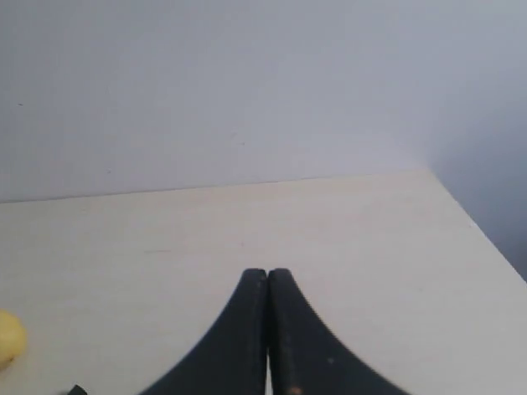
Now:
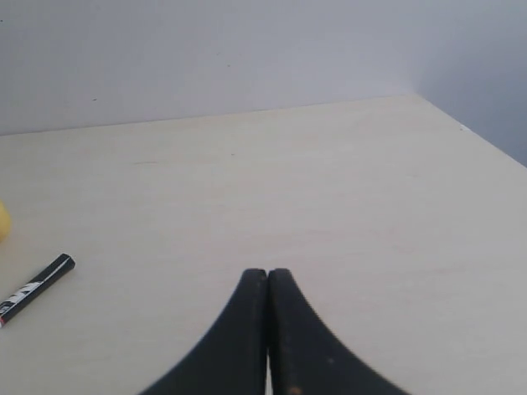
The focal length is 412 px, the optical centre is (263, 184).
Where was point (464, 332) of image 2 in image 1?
out of view
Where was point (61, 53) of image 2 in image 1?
[77, 135]
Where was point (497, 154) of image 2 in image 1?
[501, 267]
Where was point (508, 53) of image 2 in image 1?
[523, 140]
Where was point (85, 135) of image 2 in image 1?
[99, 209]
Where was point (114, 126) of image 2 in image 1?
[126, 198]
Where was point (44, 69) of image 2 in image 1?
[60, 147]
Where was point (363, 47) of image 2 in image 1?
[377, 132]
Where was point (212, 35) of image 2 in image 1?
[227, 121]
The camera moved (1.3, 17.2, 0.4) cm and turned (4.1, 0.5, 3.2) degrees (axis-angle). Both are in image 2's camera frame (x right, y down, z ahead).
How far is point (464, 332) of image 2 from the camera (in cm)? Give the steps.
Same point in image 1: out of view, so can't triangulate
Depth by eye ≈ 31.2 cm
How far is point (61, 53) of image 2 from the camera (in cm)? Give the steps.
Same point in image 1: (77, 135)
Lens distortion: small
Without the rotation = (77, 135) rotated by (-4.1, -0.5, -3.2) degrees = (72, 175)
Shift in y = 175 - 53 = 122 px
Pixels from centre = 175 - 184 = -9 px
Depth = (focal length * move down - pixels from centre * move ahead) / shift = (412 * 17.2 - (-9) * 0.4) / 122 = (7086.4 - (-3.6)) / 122 = 7090 / 122 = 58.1 cm
